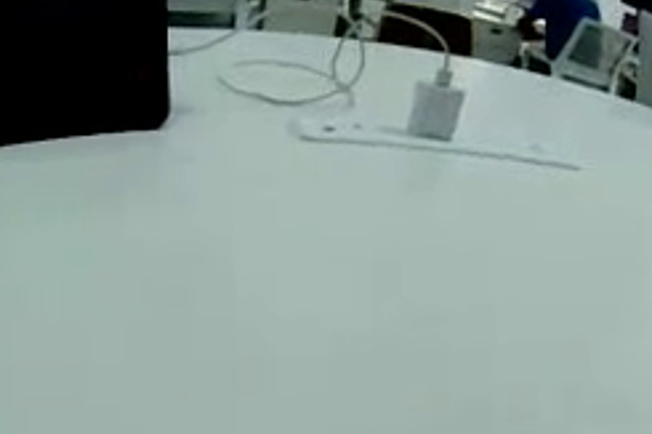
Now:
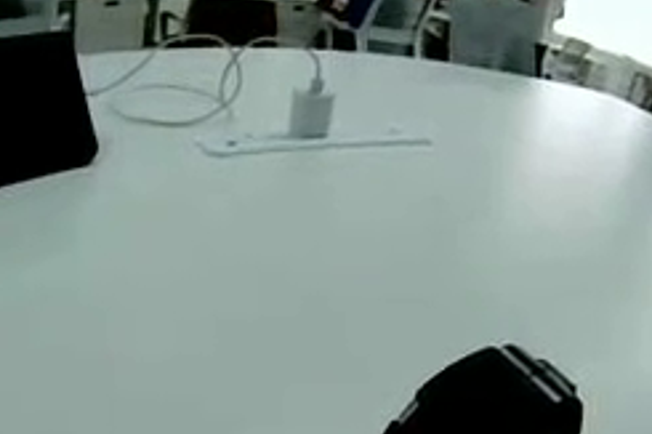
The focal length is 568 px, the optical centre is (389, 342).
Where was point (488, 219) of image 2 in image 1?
[618, 266]
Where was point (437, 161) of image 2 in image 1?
[579, 190]
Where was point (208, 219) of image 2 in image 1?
[254, 203]
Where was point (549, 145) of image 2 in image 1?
out of view
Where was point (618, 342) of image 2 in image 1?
out of view
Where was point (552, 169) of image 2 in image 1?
out of view
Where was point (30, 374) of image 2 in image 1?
out of view
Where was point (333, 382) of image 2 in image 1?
out of view
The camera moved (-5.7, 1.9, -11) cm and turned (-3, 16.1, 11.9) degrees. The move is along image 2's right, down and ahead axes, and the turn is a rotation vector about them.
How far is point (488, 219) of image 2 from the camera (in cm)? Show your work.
Same point in image 1: (618, 266)
Lens distortion: too large to triangulate
Estimated depth: about 52.9 cm
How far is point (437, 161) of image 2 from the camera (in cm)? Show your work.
Same point in image 1: (579, 190)
Lens distortion: too large to triangulate
Estimated depth: about 64.5 cm
